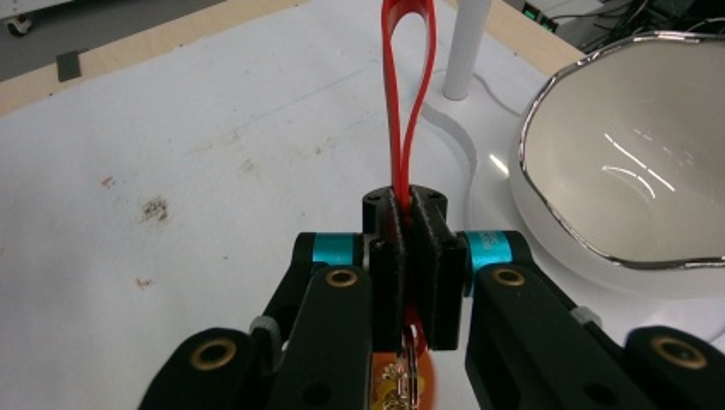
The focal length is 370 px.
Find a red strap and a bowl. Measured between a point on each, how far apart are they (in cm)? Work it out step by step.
Red strap: pixel (400, 173), depth ~ 11.7 cm
Bowl: pixel (618, 163), depth ~ 23.6 cm
Offset across the image ~ 15.3 cm
Depth offset = 23.6 - 11.7 = 11.9 cm
Total distance = sqrt(offset across the image**2 + depth offset**2) = sqrt(15.3**2 + 11.9**2) = 19.4 cm
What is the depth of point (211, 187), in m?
0.279
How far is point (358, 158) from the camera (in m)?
0.288
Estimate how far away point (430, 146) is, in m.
0.291
